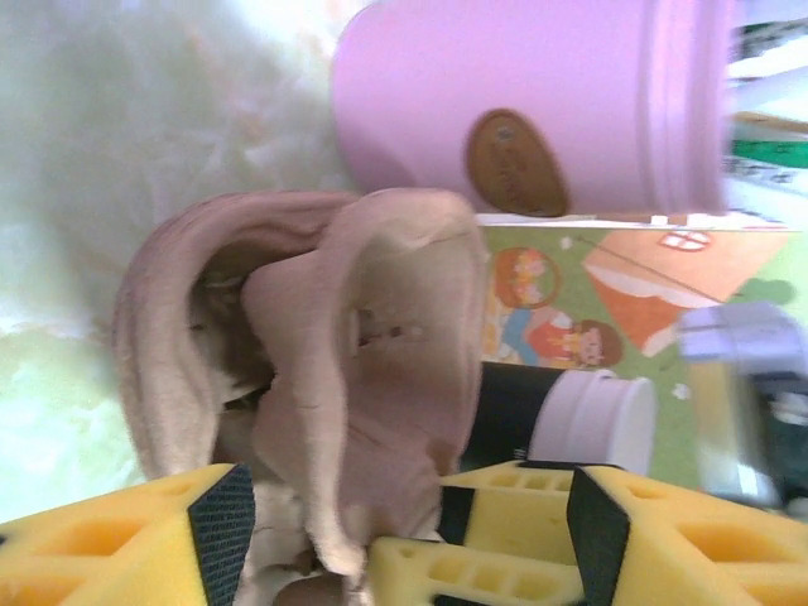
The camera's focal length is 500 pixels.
Q1. How far do I need to slide sideways to line up with the oval brown badge @ [511, 167]? Tell me briefly.
A1. Roughly 3.8 cm right for the oval brown badge @ [511, 167].

Q2. How far must you still advance to be level with the pink cup @ [548, 107]? Tell me briefly.
A2. Estimated 11.2 cm.

Q3. Lateral offset, tool tip to the pink cup @ [548, 107]? Tell me briefly.
A3. Just about 4.6 cm right.

